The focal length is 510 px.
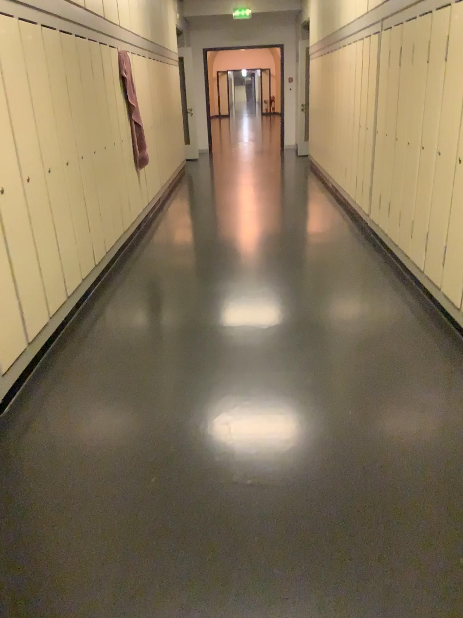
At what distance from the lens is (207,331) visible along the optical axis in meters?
3.18

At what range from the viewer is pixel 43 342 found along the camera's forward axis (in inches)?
119

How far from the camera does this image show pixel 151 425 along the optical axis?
7.62 ft

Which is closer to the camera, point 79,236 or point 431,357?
point 431,357

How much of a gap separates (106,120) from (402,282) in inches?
111

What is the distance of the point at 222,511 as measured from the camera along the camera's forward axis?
5.97ft

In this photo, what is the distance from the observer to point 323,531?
1.72 m

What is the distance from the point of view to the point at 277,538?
170cm

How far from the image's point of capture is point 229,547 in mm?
1672

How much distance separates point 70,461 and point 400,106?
3306mm

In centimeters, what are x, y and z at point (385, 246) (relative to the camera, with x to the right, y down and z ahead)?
(135, -48, 445)

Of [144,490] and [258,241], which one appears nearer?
[144,490]

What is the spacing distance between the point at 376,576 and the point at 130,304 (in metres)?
2.50

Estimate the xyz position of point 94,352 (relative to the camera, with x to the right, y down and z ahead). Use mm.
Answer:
(-789, 290, 2975)

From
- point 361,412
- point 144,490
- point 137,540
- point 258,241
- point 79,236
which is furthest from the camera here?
point 258,241

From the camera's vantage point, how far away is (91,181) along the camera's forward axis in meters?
3.91

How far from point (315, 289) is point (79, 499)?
2.32 metres

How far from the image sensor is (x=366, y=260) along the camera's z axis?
428 centimetres

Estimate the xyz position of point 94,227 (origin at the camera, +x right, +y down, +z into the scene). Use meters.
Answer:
(-1.05, -0.58, 3.95)

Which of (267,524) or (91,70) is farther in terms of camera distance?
(91,70)

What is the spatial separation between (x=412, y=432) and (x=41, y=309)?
1994 millimetres

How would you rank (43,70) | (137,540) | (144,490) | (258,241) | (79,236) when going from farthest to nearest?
(258,241) > (79,236) > (43,70) > (144,490) > (137,540)

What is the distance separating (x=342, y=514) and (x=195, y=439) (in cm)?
71
